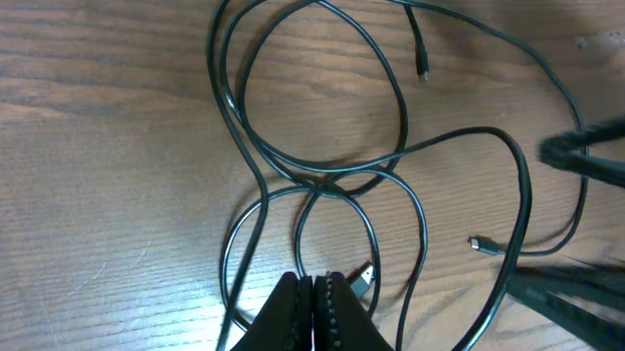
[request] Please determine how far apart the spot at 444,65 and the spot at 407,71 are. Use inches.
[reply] 1.6
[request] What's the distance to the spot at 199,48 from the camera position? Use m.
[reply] 0.235
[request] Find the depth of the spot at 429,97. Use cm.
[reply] 29.1
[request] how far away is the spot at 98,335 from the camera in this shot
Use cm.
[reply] 20.7
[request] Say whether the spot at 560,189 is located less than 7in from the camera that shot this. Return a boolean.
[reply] false
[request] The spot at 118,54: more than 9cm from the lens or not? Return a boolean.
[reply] true
